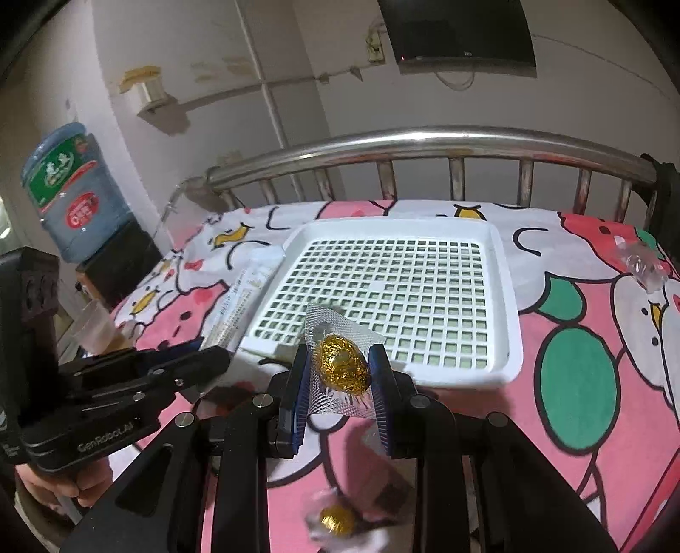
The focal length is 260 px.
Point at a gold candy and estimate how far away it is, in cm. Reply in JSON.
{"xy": [343, 367], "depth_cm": 11.4}
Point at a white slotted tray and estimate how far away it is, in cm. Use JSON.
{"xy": [428, 283], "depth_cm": 30.3}
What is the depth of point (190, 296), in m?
0.406
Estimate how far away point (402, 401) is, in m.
0.080
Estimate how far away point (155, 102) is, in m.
0.425
